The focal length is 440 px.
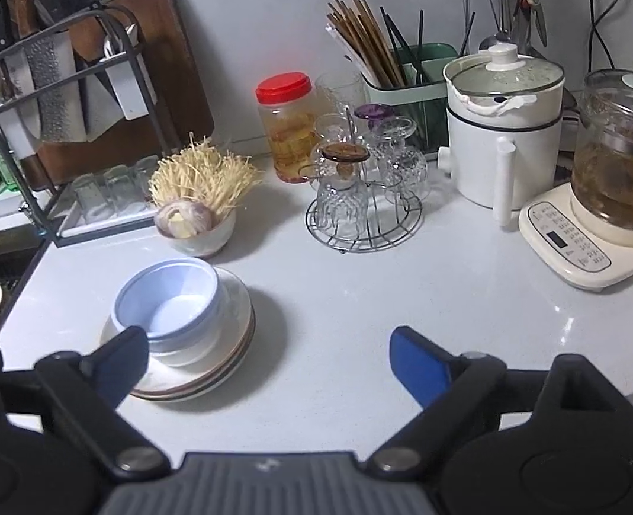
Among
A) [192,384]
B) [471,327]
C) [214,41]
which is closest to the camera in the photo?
[192,384]

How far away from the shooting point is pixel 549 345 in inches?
16.69

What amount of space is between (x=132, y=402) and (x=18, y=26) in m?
0.567

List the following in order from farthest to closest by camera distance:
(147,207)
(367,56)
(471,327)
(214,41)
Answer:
1. (147,207)
2. (214,41)
3. (367,56)
4. (471,327)

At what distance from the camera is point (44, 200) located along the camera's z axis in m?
0.814

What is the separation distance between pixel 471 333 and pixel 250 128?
551 millimetres

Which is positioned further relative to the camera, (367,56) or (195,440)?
(367,56)

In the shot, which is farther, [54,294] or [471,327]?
[54,294]

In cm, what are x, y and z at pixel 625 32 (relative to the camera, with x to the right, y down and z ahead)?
(66.6, -44.4, 65.9)

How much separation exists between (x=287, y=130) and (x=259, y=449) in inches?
19.86

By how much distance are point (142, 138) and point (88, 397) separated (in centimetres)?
72.9

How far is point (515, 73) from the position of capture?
1.621 feet

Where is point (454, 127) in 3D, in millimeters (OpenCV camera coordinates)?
(196, -178, 574)

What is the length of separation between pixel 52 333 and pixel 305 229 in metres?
0.413

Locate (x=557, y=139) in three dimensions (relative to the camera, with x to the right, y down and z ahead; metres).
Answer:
(0.342, -0.156, 0.534)

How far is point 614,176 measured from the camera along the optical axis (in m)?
0.416

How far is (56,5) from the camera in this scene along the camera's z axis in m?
0.627

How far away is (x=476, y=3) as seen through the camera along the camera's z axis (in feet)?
2.019

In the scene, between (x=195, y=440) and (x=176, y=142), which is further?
(x=176, y=142)

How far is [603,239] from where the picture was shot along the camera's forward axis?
46.2 centimetres

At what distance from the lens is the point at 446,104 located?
0.667 metres

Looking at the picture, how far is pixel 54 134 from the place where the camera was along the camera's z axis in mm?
609

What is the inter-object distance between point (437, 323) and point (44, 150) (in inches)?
29.89
